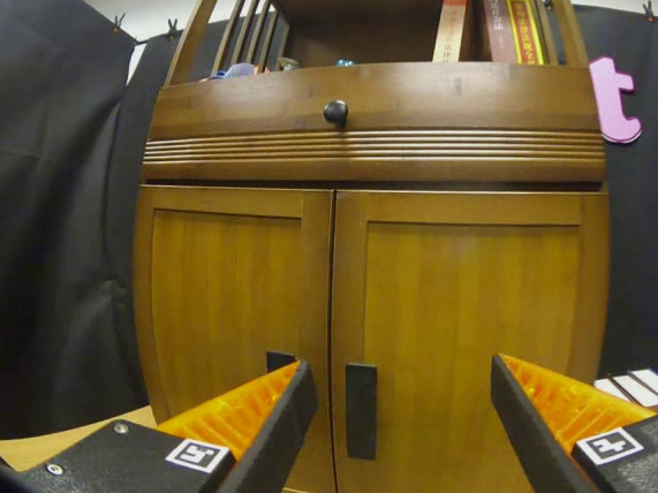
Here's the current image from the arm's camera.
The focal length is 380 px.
Operator: how far away is the brown wooden double-door shoe cabinet at (371, 272) from the point at (195, 47)
Round it.
Robot: 52 cm
Operator: Which would the camera see as farther away: the point at (90, 301) or the point at (635, 236)?
Robot: the point at (90, 301)
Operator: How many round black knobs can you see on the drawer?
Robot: There is one round black knob on the drawer.
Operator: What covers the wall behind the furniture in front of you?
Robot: Black fabric or sheeting
Operator: Can you tell how far the brown wooden double-door shoe cabinet at (371, 272) is from the camera? Round it.
Robot: 39 cm
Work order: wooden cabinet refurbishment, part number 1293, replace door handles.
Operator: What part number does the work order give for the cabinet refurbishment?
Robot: Part number 1293
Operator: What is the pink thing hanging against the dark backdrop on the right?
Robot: It is a pink letter t.
